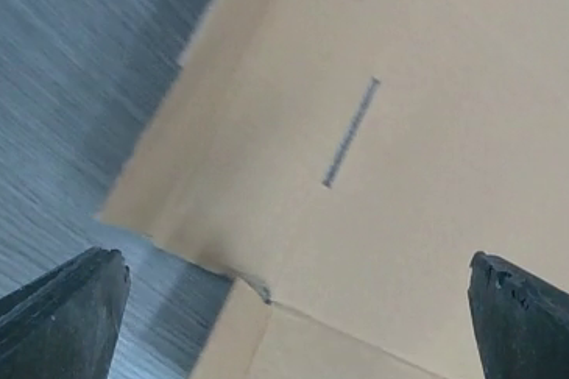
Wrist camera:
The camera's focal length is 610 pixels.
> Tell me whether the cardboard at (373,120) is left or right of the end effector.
right
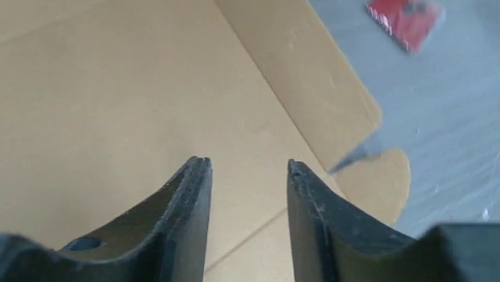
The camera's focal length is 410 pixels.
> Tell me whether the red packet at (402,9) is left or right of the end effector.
right
